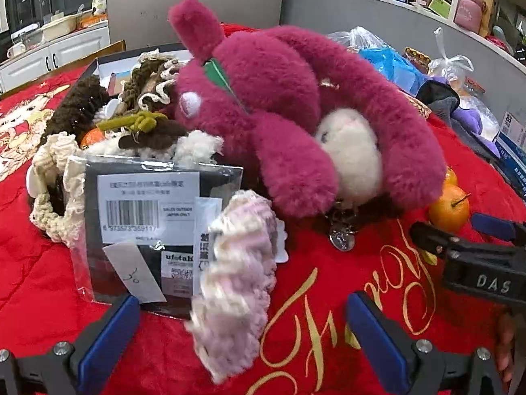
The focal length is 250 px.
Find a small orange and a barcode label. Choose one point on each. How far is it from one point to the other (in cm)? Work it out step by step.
Small orange: at (448, 212), depth ≈ 14.4 cm
Barcode label: at (121, 212), depth ≈ 9.4 cm
Difference across the image ≈ 20.9 cm
Depth difference = 14.4 − 9.4 = 5.0 cm
Distance = √(difference across the image² + depth difference²) = √(20.9² + 5.0²) = 21.5 cm
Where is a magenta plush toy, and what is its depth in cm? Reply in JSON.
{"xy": [260, 90], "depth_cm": 11.0}
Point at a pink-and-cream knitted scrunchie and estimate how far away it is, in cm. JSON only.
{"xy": [226, 325], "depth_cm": 7.3}
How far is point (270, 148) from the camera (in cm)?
10.9
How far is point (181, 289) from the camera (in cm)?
10.2
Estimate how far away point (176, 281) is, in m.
0.101
